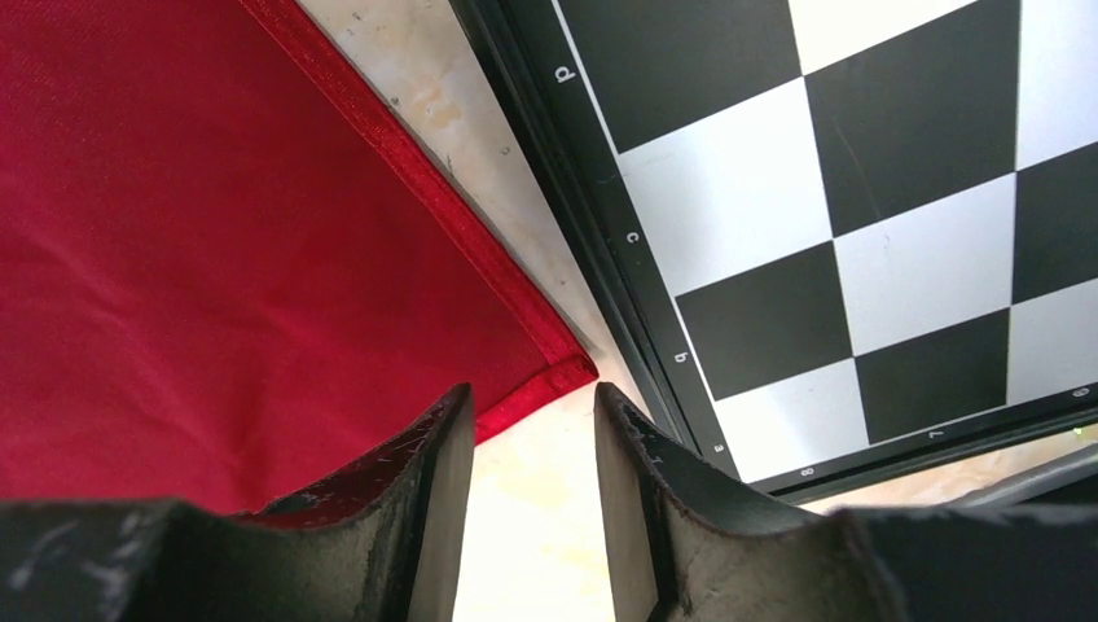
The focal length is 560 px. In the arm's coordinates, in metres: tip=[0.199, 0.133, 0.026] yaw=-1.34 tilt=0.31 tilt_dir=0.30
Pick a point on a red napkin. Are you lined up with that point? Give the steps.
Red napkin: pixel (233, 233)
Spot straight below the gripper: (536, 360)
Error right in the picture ≈ -0.075 m
Error up in the picture ≈ 0.040 m
Picture right, in the arm's axes = (cos(yaw), sin(yaw)) = (cos(-1.34), sin(-1.34)) = (0.229, -0.973)
Picture up, in the arm's axes = (-sin(yaw), cos(yaw)) = (0.973, 0.229)
Move = error right · picture right + error up · picture up = -0.075 · (0.229, -0.973) + 0.040 · (0.973, 0.229) = (0.022, 0.082) m
Goal = tip + move = (0.199, 0.133) + (0.022, 0.082) = (0.221, 0.215) m
Length of the move = √(0.022² + 0.082²) = 0.085 m
Lined up (within 0.02 m)? 0.085 ≥ 0.02, so no
